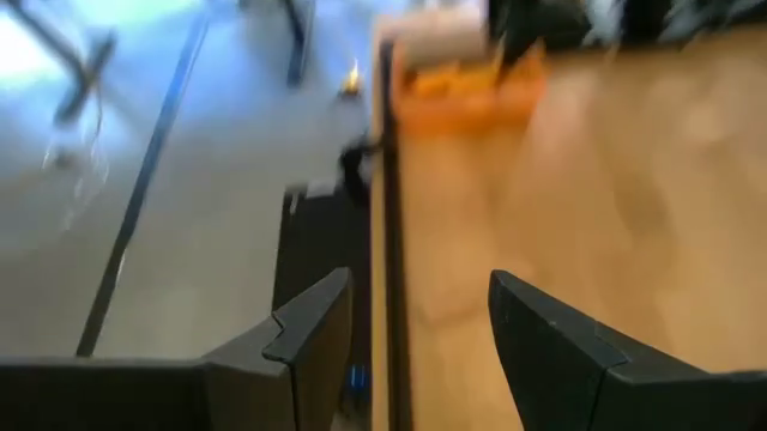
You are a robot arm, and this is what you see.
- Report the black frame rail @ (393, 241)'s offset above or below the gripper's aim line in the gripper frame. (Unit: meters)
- Down: 0.12 meters.
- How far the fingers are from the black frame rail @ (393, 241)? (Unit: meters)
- About 0.34 meters.
